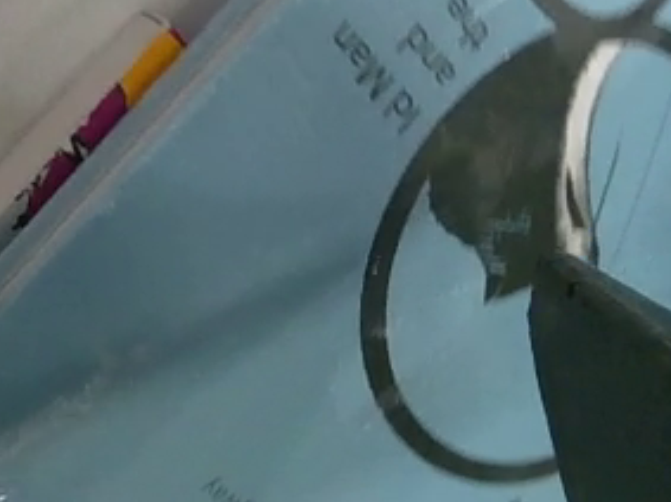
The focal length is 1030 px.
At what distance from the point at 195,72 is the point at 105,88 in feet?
0.072

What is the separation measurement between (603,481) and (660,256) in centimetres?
9.0

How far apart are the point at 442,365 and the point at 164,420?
50mm

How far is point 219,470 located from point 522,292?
62mm

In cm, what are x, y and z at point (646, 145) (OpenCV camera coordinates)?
(5.6, -1.9, 18.9)

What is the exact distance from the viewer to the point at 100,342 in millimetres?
148

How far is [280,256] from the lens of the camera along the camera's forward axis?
157mm

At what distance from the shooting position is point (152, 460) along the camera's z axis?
159 mm

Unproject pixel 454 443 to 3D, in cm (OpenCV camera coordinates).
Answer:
(2.1, 3.4, 18.9)

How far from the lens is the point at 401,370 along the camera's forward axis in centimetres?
17.6

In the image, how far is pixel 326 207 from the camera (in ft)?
0.519

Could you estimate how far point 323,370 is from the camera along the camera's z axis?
0.168 metres

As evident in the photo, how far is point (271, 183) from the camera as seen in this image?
0.499ft

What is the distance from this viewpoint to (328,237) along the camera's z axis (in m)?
0.160

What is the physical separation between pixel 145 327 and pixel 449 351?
0.056m

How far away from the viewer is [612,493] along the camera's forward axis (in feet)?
0.392

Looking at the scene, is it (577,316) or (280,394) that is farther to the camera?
(280,394)

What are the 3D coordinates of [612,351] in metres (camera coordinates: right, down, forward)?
(0.031, 0.011, 0.119)

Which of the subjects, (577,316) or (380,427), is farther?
(380,427)
